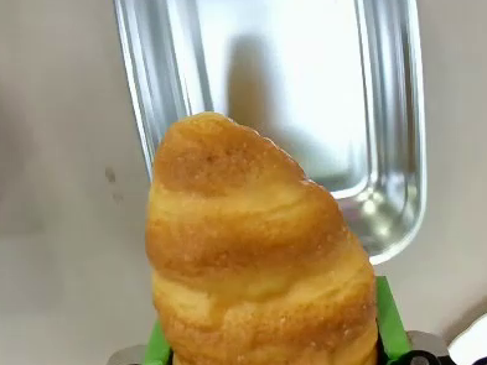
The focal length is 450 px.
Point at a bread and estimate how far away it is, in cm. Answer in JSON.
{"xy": [264, 287], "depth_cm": 9.5}
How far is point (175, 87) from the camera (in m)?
0.230
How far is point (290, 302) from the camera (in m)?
0.095
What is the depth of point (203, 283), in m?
0.096
